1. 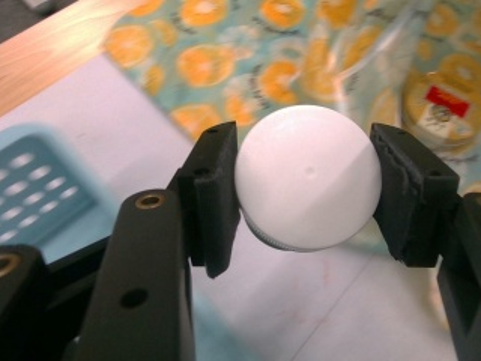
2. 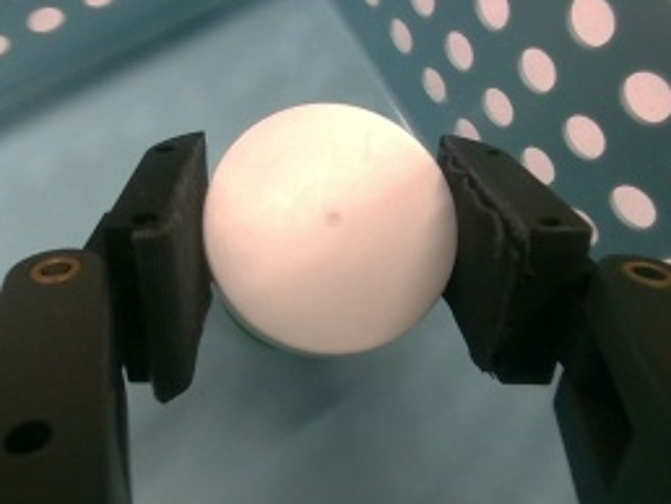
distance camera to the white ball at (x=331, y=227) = 0.080 metres
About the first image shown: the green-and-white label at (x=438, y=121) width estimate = 0.038 metres
